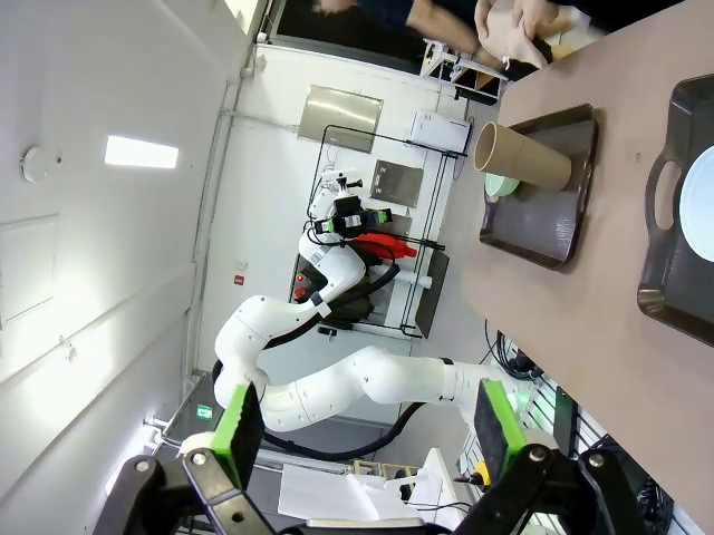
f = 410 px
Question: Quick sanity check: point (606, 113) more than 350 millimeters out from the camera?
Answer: yes

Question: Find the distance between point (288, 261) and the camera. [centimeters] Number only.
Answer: 445.1

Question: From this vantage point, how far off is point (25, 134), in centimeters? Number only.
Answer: 127.3

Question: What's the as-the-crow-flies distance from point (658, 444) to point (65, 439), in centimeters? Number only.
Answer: 285.4

